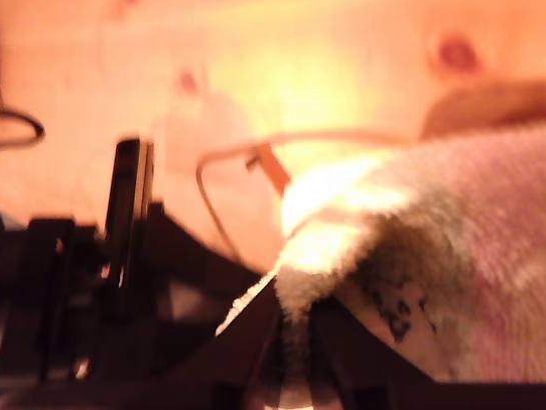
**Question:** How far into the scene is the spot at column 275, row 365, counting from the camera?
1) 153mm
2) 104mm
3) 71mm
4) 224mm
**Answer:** 2

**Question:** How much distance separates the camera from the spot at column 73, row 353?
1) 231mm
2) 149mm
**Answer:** 2

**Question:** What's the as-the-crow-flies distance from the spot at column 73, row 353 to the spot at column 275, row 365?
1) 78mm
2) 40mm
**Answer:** 1

